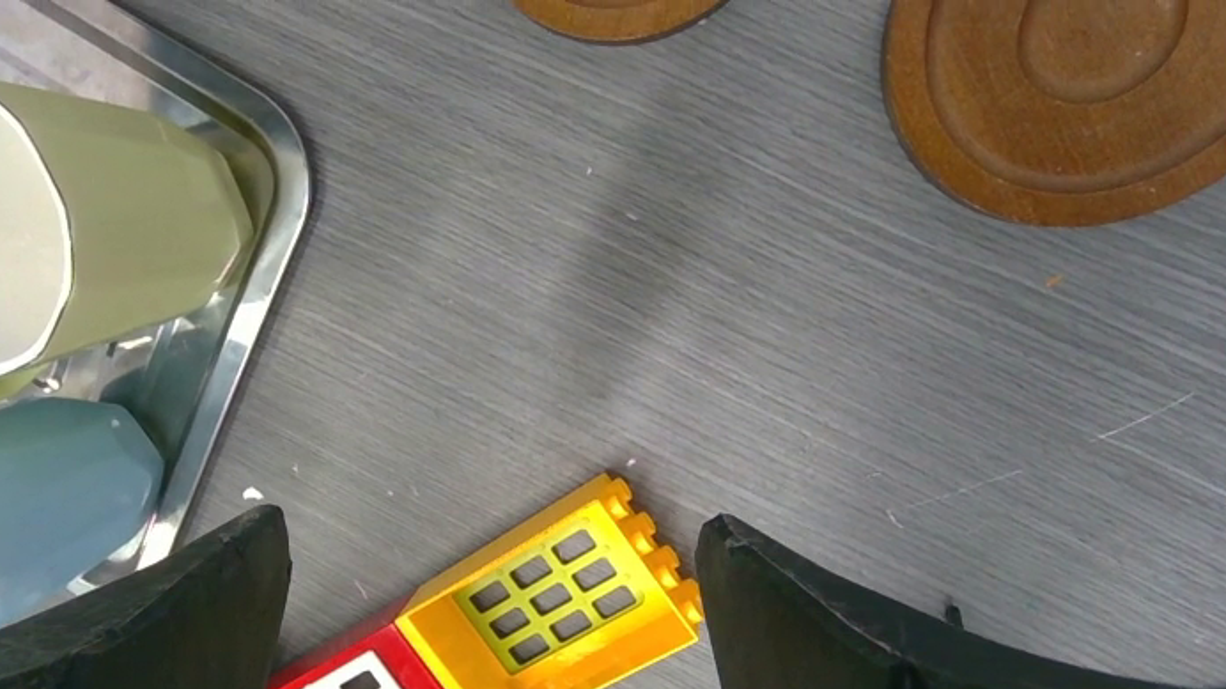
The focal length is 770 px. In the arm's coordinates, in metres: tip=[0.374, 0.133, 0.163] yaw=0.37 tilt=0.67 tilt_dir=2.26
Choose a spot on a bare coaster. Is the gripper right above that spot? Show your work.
Bare coaster: pixel (1085, 98)
Spot straight below the gripper: (593, 390)
Error right in the picture ≈ 0.142 m
Error up in the picture ≈ 0.096 m
Picture right, in the arm's axes = (cos(yaw), sin(yaw)) = (cos(0.37), sin(0.37)) = (0.932, 0.362)
Picture up, in the arm's axes = (-sin(yaw), cos(yaw)) = (-0.362, 0.932)
Move = error right × picture right + error up × picture up = 0.142 × (0.932, 0.362) + 0.096 × (-0.362, 0.932) = (0.098, 0.141) m
New position = tip + move = (0.374, 0.133) + (0.098, 0.141) = (0.472, 0.274) m
Distance to move = √(0.098² + 0.141²) = 0.172 m
Lined up (within 0.02 m)? 0.172 ≥ 0.02, so no
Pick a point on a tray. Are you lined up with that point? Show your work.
Tray: pixel (279, 178)
Spot straight below the gripper: (593, 390)
Error right in the picture ≈ -0.125 m
Error up in the picture ≈ 0.079 m
Picture right, in the arm's axes = (cos(yaw), sin(yaw)) = (cos(0.37), sin(0.37)) = (0.932, 0.362)
Picture up, in the arm's axes = (-sin(yaw), cos(yaw)) = (-0.362, 0.932)
Move = error right × picture right + error up × picture up = -0.125 × (0.932, 0.362) + 0.079 × (-0.362, 0.932) = (-0.145, 0.028) m
New position = tip + move = (0.374, 0.133) + (-0.145, 0.028) = (0.229, 0.161) m
Distance to move = √((-0.145)² + 0.028²) = 0.148 m
Lined up (within 0.02 m)? 0.148 ≥ 0.02, so no
